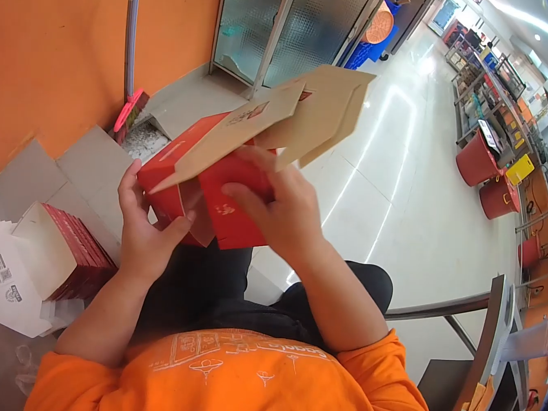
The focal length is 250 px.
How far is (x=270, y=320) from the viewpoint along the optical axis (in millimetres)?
378

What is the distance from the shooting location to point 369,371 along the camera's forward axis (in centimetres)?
23.7

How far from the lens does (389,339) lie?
288mm

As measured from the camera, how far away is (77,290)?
14.45 inches

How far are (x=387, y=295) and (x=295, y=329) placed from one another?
0.247m

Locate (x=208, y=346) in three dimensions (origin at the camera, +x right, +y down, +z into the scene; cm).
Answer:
(-6.0, 14.7, 22.4)

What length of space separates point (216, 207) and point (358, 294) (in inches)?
7.71

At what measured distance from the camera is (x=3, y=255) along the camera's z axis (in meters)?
0.264

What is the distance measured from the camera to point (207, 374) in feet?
0.607

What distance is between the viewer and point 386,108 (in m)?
4.797

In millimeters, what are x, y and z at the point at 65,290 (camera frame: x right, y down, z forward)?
(-375, 166, 325)

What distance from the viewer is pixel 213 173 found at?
0.229 meters

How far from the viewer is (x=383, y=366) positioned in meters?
0.239

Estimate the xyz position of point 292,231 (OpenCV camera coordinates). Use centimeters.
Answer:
(1.7, 2.3, 22.4)
